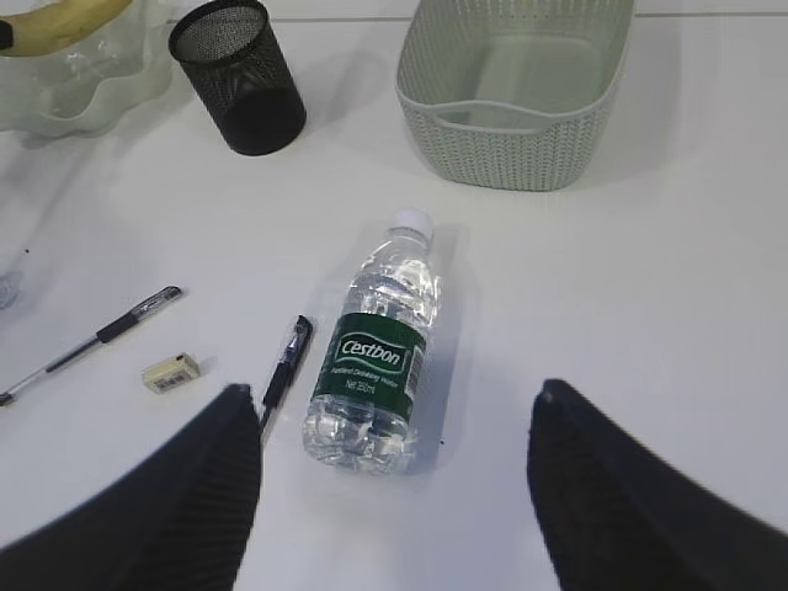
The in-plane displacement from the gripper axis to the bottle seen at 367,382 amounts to 1.0 cm to the left and 12.5 cm down.
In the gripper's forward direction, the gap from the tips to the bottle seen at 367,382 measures 18.6 cm.
